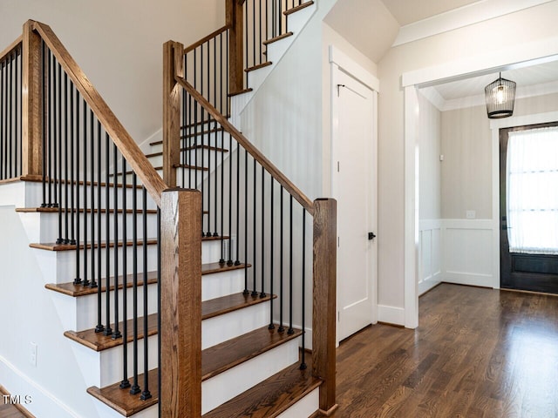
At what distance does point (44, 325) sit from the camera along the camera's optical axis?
1.92 m

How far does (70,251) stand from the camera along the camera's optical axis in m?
1.87

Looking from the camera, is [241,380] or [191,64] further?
[191,64]

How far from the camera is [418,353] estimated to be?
2854 mm

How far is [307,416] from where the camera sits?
1926 mm

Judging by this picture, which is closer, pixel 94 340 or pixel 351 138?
pixel 94 340

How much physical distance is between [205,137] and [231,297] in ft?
5.85

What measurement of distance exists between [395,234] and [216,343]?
213 centimetres

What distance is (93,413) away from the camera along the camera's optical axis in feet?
5.24

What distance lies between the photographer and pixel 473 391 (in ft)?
7.39

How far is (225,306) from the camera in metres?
2.20

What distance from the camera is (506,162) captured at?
204 inches

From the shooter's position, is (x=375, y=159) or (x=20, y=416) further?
(x=375, y=159)

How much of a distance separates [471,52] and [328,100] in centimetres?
141

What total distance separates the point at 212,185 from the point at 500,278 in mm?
4458

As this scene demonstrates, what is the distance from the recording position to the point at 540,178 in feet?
16.0

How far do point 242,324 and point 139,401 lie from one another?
87 centimetres

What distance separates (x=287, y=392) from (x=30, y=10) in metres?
3.85

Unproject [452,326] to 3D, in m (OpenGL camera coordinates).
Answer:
(1.71, -1.16, -3.52)

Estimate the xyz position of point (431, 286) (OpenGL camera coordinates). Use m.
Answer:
(2.20, -1.12, -5.18)

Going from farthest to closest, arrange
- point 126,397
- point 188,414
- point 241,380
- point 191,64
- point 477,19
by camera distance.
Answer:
1. point 191,64
2. point 477,19
3. point 241,380
4. point 126,397
5. point 188,414

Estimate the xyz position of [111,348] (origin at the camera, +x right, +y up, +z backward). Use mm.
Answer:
(-745, -621, -1591)

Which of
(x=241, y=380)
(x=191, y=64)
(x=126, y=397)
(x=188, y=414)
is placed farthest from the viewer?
(x=191, y=64)
